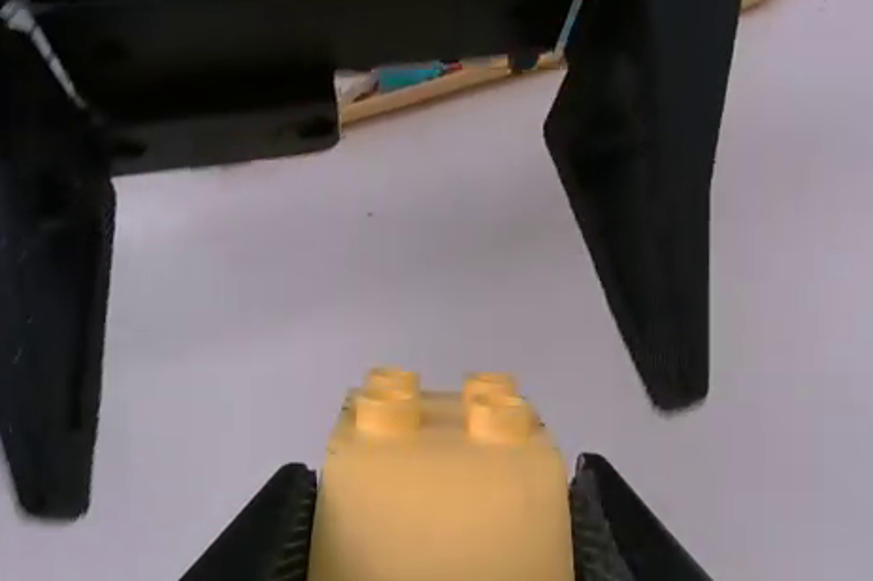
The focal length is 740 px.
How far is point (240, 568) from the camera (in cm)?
6.6
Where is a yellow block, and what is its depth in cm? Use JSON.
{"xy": [442, 514], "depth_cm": 8.7}
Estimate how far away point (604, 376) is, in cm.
27.8
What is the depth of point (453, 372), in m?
0.30
